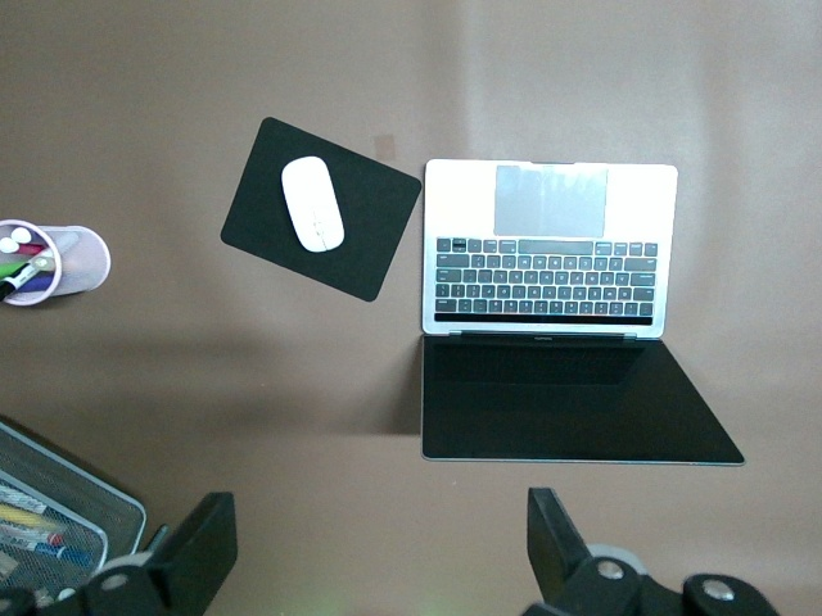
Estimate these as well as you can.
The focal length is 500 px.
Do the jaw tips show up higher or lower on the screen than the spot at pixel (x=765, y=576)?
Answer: higher
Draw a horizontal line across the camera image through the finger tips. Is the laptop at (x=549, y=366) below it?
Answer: no
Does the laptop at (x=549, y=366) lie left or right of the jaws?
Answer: right
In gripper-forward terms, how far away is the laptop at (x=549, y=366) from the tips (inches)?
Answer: 16.3
